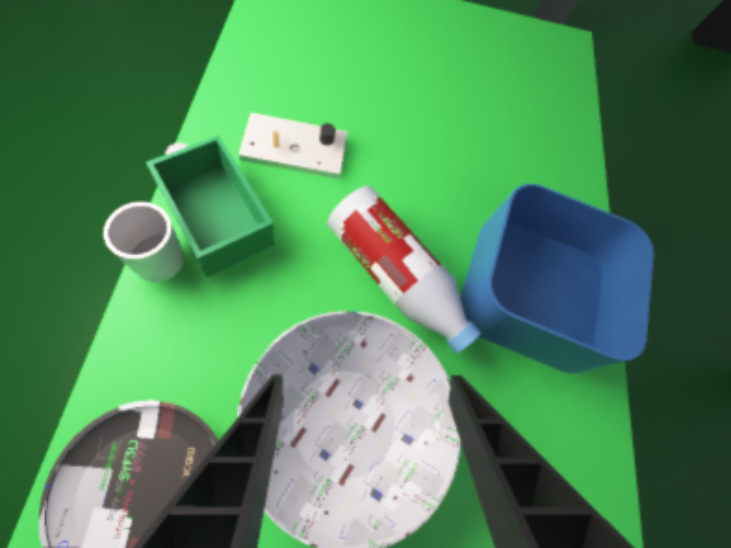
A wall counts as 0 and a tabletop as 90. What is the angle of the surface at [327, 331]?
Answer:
about 38°
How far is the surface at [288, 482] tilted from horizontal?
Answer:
about 45°
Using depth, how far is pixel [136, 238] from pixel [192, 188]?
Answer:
about 78 mm
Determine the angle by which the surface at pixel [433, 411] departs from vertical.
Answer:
about 41°
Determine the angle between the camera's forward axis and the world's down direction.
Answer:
about 24°
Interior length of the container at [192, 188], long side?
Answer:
about 104 mm
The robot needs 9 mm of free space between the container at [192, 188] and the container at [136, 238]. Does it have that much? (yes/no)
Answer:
no
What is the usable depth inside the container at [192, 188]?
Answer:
about 43 mm
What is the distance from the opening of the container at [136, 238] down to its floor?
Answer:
about 56 mm
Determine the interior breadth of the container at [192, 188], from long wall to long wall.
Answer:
about 65 mm
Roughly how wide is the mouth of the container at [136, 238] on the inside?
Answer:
about 48 mm
